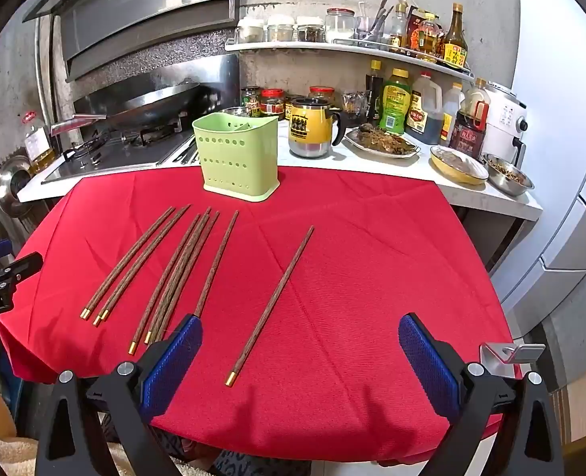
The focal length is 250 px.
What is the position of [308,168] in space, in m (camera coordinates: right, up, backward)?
(0.033, 0.149, -0.514)

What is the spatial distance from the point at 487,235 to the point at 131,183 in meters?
1.185

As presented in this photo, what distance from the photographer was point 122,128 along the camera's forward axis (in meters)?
0.562

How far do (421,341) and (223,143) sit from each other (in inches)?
14.98

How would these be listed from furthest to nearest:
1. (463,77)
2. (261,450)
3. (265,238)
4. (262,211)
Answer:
(463,77) → (262,211) → (265,238) → (261,450)

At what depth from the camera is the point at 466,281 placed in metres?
0.293

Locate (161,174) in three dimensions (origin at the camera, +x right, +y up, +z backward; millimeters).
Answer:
(-309, 152, -507)

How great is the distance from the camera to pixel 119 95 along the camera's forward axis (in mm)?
749

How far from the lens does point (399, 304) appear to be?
27.3cm

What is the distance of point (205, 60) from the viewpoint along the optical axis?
68.9cm

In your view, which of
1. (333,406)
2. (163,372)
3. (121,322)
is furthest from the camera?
(121,322)

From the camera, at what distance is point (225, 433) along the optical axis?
16.7 cm

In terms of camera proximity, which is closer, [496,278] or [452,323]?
[452,323]

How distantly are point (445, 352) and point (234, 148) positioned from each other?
0.377m

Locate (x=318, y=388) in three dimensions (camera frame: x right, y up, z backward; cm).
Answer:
(2.4, -14.4, -20.4)

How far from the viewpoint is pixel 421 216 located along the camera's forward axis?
40.0cm

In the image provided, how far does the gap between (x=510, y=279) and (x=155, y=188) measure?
1.181 metres

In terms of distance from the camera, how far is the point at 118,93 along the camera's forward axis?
74.2cm

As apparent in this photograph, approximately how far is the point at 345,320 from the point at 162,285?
23.3 cm

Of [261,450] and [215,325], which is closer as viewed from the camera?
[261,450]

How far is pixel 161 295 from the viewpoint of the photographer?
278mm

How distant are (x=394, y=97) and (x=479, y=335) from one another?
2.496ft

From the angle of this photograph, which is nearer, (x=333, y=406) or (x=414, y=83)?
(x=333, y=406)
